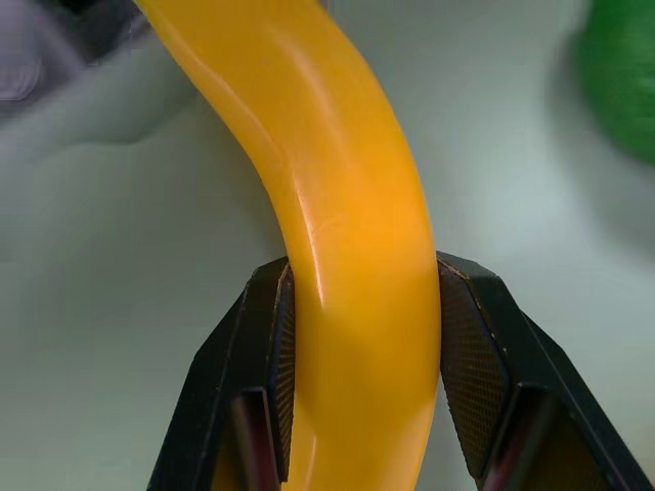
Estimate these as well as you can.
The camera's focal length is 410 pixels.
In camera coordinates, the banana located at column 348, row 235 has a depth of 8.0 cm.
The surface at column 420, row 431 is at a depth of 8.3 cm.
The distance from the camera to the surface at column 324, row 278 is 8.0 cm.
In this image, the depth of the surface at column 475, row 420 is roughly 6.9 cm.
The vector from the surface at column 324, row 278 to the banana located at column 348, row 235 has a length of 1.0 cm.
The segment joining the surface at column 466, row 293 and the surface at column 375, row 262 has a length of 1.8 cm.
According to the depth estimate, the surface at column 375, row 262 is 8.0 cm from the camera.
